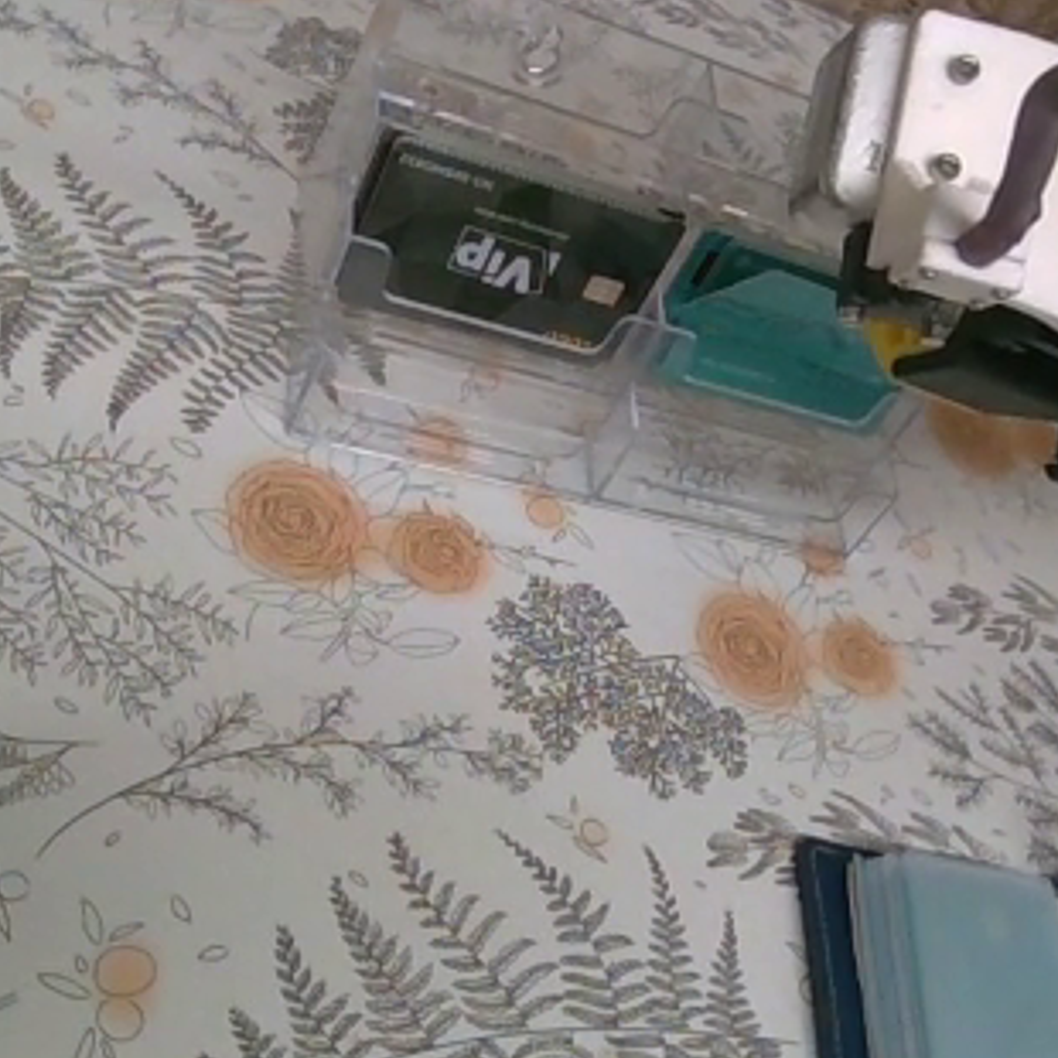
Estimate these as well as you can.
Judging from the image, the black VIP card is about 0.092 m long.
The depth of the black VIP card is 0.382 m.
